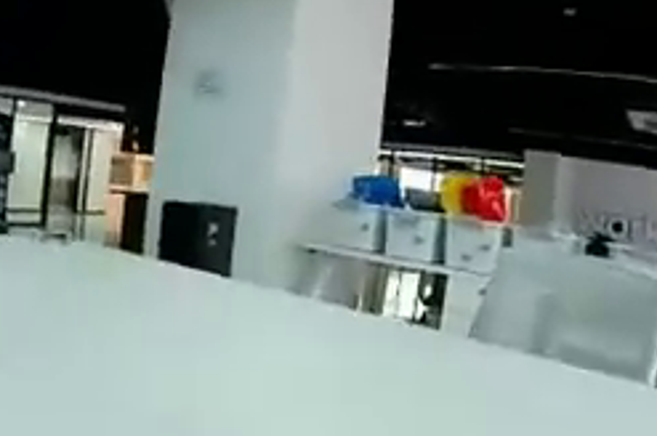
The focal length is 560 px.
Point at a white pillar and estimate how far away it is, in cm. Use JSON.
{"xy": [283, 25], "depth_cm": 280.0}
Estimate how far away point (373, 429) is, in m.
0.541
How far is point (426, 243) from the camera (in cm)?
243.0
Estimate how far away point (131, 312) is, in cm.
91.5
